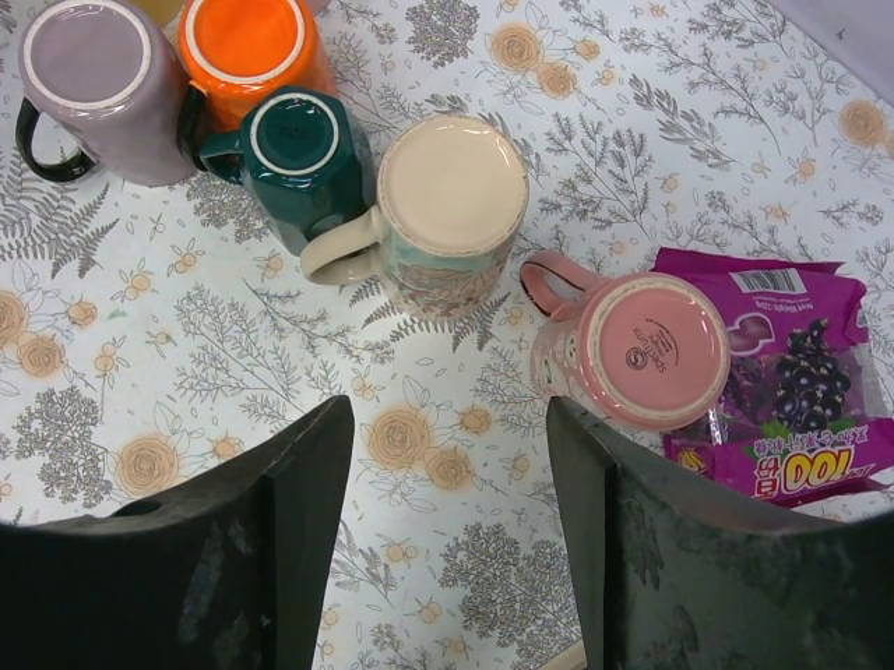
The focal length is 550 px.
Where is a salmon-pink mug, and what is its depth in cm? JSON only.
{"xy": [634, 349], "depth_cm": 28.9}
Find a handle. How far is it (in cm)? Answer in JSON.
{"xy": [73, 168], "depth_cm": 37.3}
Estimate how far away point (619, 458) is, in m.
0.096
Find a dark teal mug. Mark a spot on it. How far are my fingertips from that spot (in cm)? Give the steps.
Where the fingertips would meet: pixel (446, 412), depth ≈ 14.9 cm
Dark teal mug: pixel (299, 154), depth ≈ 28.9 cm
Ahead = object depth - fingertip depth = 28.9 - 14.9 = 14.0 cm
Right of the fingertips ≈ -7.9 cm
Down from the fingertips ≈ -11.8 cm
Total distance = √(ahead² + right² + down²) = √(14.0² + (-7.9)² + (-11.8)²) = 19.9 cm
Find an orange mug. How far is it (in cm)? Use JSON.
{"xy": [243, 52], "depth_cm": 32.4}
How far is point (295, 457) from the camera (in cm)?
9.9
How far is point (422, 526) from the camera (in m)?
0.379
